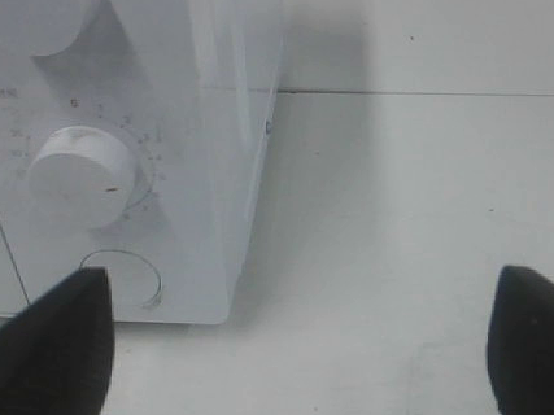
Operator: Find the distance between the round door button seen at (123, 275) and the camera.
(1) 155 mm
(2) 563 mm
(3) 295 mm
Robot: 3
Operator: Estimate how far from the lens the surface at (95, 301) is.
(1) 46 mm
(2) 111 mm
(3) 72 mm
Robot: 2
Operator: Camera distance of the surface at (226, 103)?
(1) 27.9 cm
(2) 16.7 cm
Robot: 1
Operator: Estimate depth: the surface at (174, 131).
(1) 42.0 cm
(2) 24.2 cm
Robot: 2
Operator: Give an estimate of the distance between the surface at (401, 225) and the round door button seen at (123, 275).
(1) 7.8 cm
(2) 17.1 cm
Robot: 2
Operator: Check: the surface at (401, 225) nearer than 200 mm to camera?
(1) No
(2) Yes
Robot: 1
